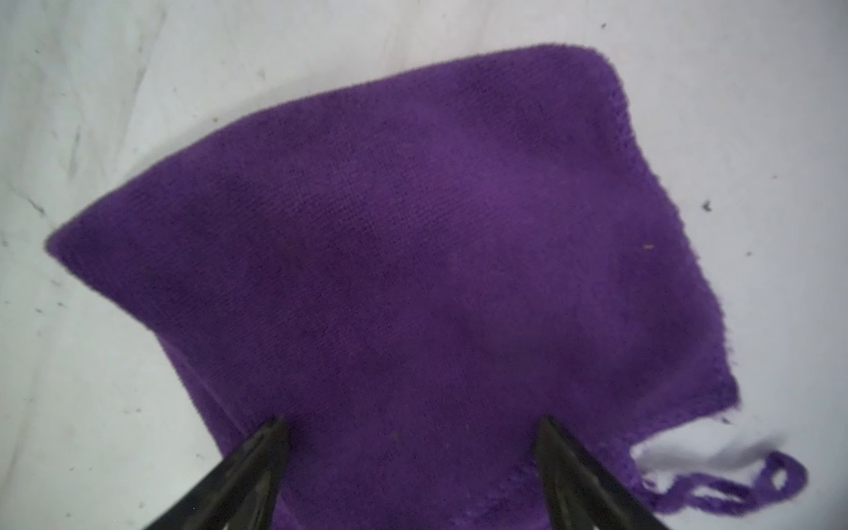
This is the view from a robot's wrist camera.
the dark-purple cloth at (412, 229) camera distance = 9 centimeters
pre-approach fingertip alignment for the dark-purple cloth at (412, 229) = left: 0 centimeters and up: 6 centimeters
